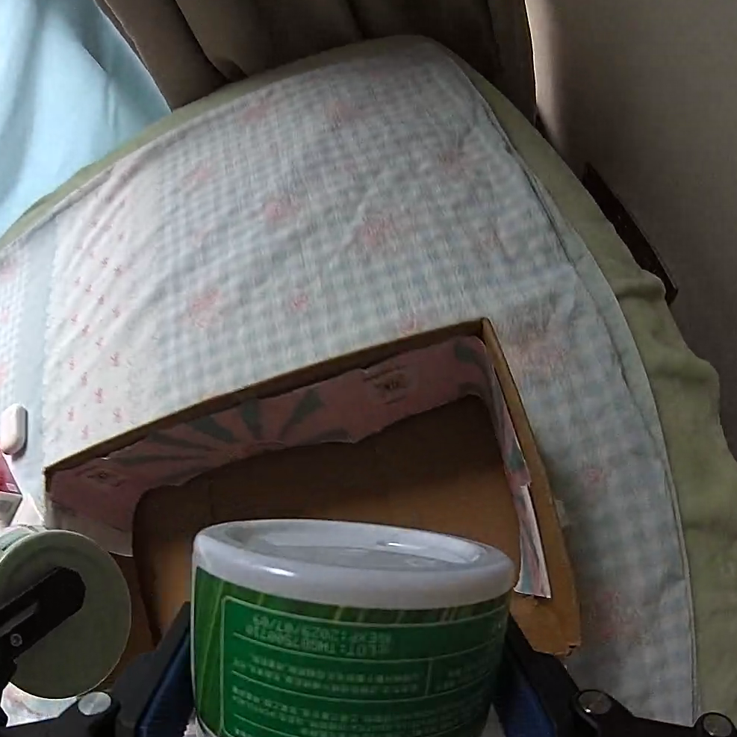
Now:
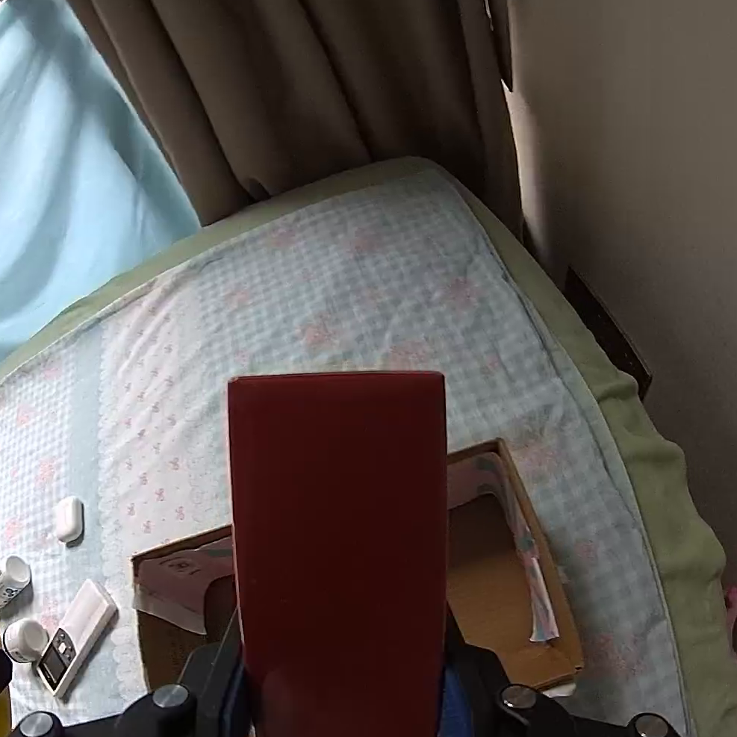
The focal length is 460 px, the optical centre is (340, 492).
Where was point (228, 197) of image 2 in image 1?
[200, 79]
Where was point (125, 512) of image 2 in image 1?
[65, 417]
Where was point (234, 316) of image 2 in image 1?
[191, 196]
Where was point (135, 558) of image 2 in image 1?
[48, 470]
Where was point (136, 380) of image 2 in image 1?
[85, 273]
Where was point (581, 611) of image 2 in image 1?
[581, 556]
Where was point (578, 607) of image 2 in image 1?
[578, 551]
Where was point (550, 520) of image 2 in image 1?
[551, 436]
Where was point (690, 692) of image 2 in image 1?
[702, 671]
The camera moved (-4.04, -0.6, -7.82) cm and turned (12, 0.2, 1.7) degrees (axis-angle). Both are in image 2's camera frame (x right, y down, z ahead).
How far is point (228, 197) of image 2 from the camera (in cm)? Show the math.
Match in image 1: (200, 79)
Lens distortion: too large to triangulate
Estimated depth ≈ 66.5 cm
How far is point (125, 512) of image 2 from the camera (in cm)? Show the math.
Match in image 1: (65, 417)
Lens distortion: too large to triangulate
Estimated depth ≈ 51.1 cm
